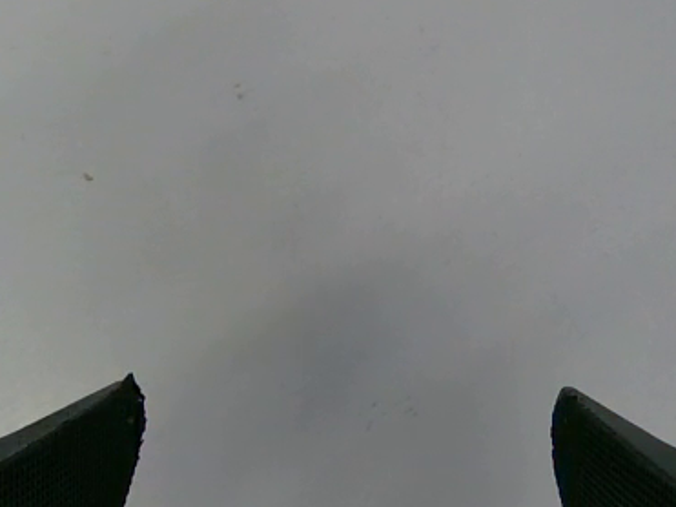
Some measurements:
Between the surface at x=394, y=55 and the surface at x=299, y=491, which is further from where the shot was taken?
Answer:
the surface at x=394, y=55
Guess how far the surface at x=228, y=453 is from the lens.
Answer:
31 cm
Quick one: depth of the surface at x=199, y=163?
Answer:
34 cm
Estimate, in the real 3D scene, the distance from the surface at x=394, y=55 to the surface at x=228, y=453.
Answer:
22 cm
